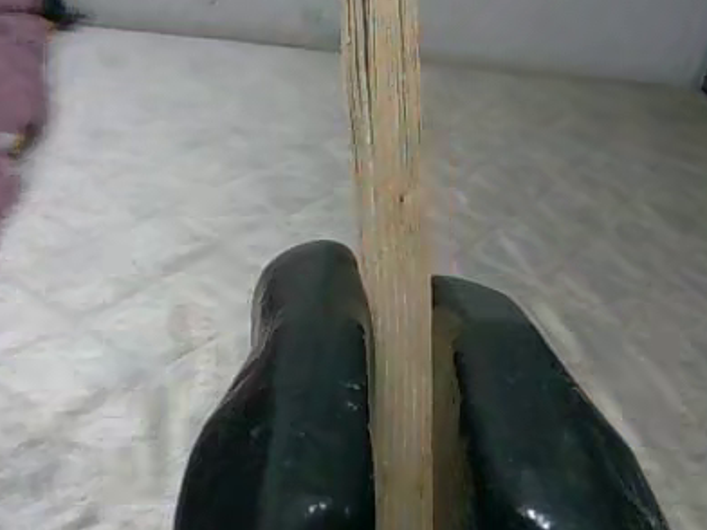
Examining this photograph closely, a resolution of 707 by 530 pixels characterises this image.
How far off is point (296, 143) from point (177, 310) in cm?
40.0

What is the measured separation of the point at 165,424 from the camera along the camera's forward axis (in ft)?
1.860

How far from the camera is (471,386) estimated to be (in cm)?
6.8

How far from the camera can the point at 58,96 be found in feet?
3.283

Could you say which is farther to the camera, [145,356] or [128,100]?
[128,100]

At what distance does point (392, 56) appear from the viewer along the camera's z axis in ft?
0.268

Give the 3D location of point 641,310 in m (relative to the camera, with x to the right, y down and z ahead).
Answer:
(0.321, 0.051, 0.823)

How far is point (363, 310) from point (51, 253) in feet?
2.321

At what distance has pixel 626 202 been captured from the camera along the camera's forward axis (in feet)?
3.458

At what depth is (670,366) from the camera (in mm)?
747

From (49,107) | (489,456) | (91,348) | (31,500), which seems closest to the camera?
(489,456)

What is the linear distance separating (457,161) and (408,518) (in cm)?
101.0

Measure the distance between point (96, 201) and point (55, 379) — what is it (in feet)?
0.912

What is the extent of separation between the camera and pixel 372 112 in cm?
8.2

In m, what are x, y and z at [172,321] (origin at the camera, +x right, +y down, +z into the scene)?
(-0.165, 0.052, 0.665)

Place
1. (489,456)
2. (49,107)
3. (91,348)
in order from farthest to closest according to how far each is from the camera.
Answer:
(49,107)
(91,348)
(489,456)

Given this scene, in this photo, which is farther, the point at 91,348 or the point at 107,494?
the point at 91,348

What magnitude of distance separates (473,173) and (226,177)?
352 millimetres

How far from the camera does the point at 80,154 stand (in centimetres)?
88.4

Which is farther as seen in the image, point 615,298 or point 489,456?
point 615,298

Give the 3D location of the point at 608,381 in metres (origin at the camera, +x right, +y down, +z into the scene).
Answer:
(0.244, 0.111, 0.708)

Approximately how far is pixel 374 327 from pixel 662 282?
88.3 centimetres

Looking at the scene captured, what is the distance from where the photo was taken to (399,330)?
0.078 meters
